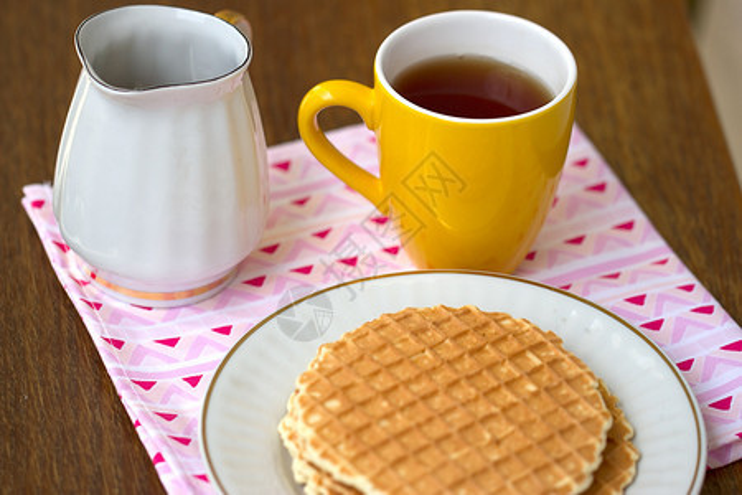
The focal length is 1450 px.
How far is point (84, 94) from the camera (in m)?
0.590
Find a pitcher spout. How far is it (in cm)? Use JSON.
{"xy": [160, 50], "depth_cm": 61.8}
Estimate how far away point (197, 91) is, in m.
0.573
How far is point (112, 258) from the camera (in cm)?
60.6
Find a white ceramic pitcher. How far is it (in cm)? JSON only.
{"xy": [160, 154], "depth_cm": 58.5}
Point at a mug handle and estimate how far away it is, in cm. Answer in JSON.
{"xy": [325, 147], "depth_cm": 65.1}
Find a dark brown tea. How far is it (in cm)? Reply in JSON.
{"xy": [472, 88], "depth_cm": 64.8}
